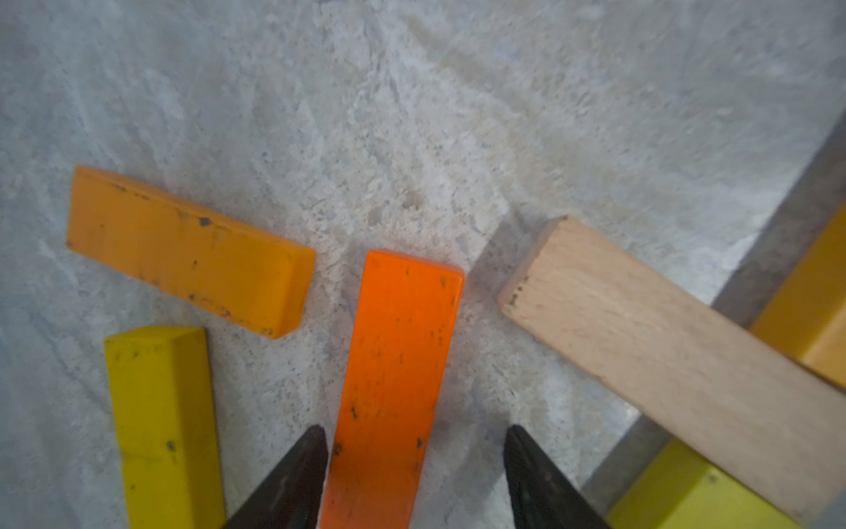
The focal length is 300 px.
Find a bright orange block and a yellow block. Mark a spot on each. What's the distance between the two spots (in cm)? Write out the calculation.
Bright orange block: at (410, 296), depth ≈ 8.3 cm
Yellow block: at (157, 359), depth ≈ 10.1 cm
Offset in the image plane ≈ 8.9 cm
Depth offset = 10.1 − 8.3 = 1.8 cm
Straight-line distance = √(offset in the image plane² + depth offset²) = √(8.9² + 1.8²) = 9.1 cm
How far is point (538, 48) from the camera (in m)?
0.084
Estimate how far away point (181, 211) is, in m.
0.094
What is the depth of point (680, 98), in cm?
7.9
